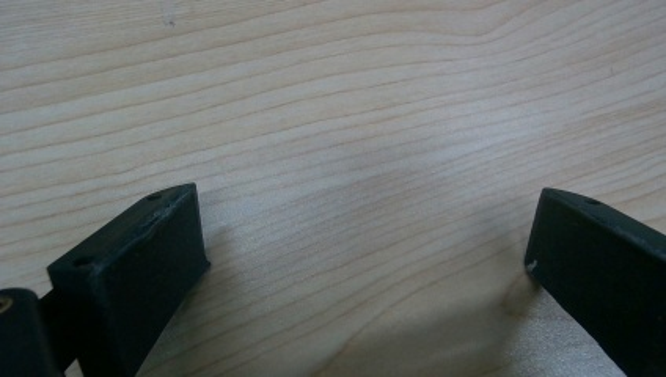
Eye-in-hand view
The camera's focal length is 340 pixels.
<question>the depth at the surface at x=286, y=126?
(a) 11.6 centimeters
(b) 19.2 centimeters</question>
<answer>a</answer>
<question>How far is the surface at x=470, y=231 from me, looking through this camera?
(a) 10.1 centimeters
(b) 22.1 centimeters</question>
<answer>a</answer>
<question>Can you see whether the surface at x=182, y=239 or the surface at x=73, y=239 is farther from the camera?
(a) the surface at x=73, y=239
(b) the surface at x=182, y=239</question>
<answer>a</answer>
<question>What distance is the surface at x=178, y=272 from the camera at?
(a) 7.4 centimeters
(b) 13.3 centimeters</question>
<answer>a</answer>
<question>At what distance from the camera does the surface at x=504, y=302 appear?
(a) 9.3 centimeters
(b) 4.7 centimeters</question>
<answer>a</answer>
<question>So how far away from us is the surface at x=88, y=228 in this picture?
(a) 56.8 centimeters
(b) 17.8 centimeters
(c) 31.8 centimeters
(d) 10.0 centimeters</question>
<answer>d</answer>
<question>Give me the direct distance from the surface at x=504, y=302 to the surface at x=88, y=228.
(a) 21.7 centimeters
(b) 12.1 centimeters</question>
<answer>b</answer>
